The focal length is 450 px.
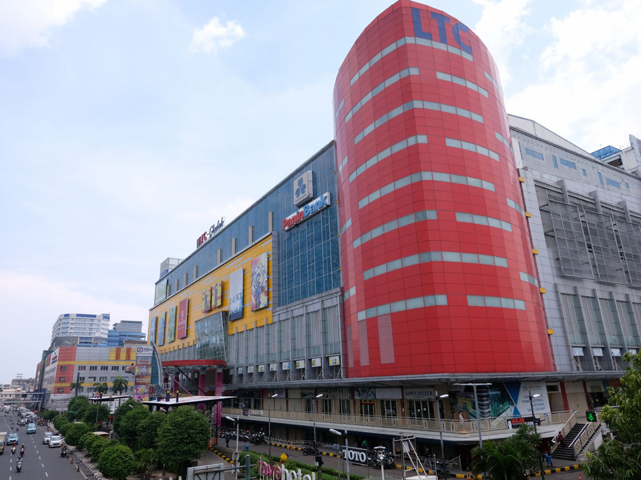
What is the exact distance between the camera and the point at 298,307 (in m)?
68.9

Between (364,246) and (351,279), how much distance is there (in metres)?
4.85

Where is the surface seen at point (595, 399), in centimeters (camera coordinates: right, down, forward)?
(3231, 1883, 5404)

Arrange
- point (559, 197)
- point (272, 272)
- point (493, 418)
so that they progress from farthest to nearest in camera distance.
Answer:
point (272, 272), point (559, 197), point (493, 418)

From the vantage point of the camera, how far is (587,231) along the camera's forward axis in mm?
64103

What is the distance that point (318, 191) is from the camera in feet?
229

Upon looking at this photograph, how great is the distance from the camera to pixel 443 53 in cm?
5498

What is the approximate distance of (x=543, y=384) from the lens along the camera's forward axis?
47.7 metres

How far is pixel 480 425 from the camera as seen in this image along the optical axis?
3693 cm

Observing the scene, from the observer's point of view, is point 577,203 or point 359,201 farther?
point 577,203

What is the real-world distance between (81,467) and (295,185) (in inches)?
1965

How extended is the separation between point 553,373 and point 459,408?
11.0 meters

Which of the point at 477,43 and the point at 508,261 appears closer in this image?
the point at 508,261

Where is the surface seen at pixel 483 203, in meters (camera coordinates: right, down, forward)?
(17.87, -3.99, 49.90)

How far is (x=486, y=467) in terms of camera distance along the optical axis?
2760cm

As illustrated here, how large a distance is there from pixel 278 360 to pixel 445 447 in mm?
35714

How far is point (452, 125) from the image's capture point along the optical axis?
5173cm

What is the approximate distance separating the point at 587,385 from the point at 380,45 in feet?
158

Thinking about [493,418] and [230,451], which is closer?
[493,418]

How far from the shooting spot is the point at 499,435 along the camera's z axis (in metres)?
39.8

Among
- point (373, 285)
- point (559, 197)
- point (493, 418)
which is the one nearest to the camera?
point (493, 418)

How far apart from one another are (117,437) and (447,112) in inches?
2775

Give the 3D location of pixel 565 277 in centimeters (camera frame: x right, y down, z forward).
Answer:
(3080, 476, 5771)
